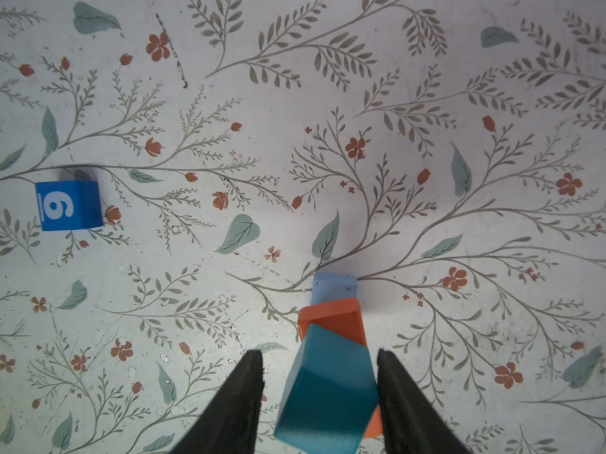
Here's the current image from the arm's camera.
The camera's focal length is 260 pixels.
At what distance from the camera does the counter located at (510, 117) appear?
(A) 1.4 inches
(B) 5.9 inches
(C) 2.8 inches

B

At what distance from the camera does the teal block located at (329, 392) appear?
(A) 3.4 inches
(B) 1.7 inches
(C) 14.1 inches
(D) 6.9 inches

A

At what distance from the camera does the surface at (126, 126) appear?
(A) 7.0 inches
(B) 3.8 inches

A

